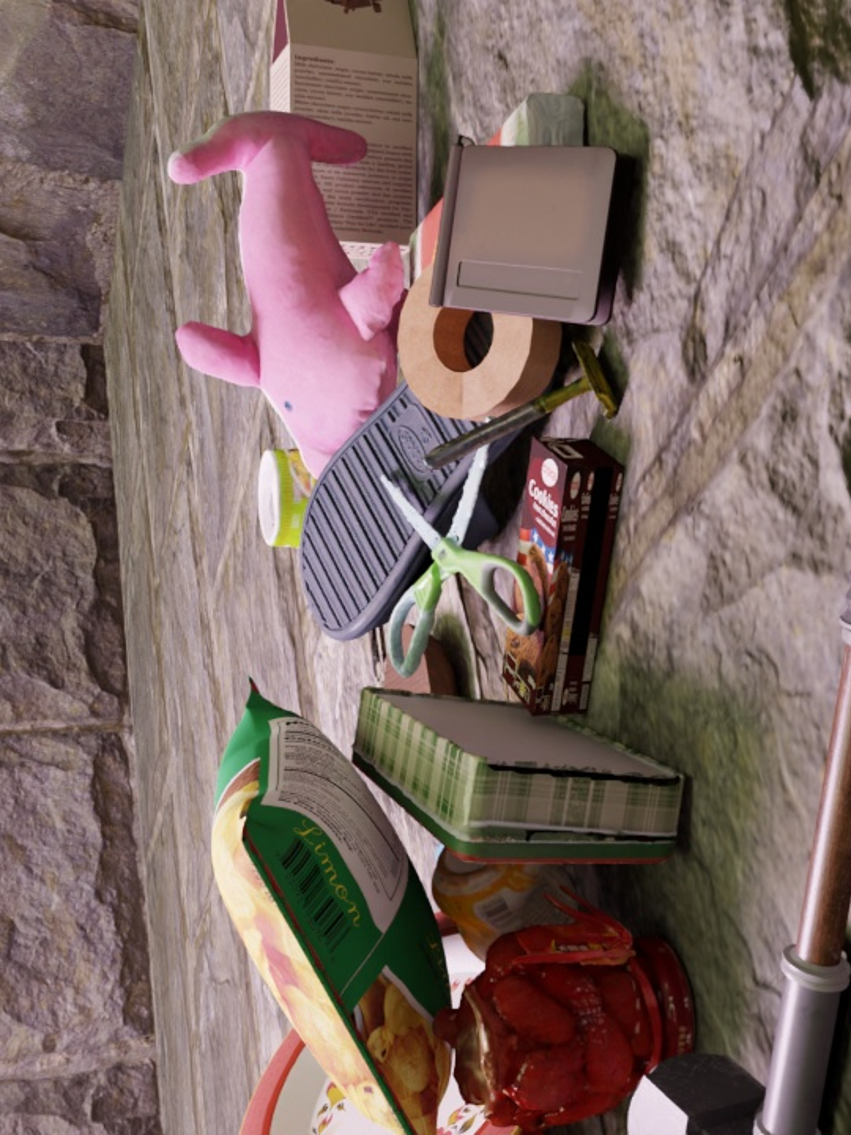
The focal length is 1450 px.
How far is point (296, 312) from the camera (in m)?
0.917
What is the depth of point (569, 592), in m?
0.763
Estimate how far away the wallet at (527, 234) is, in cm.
75.1
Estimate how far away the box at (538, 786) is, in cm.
74.3
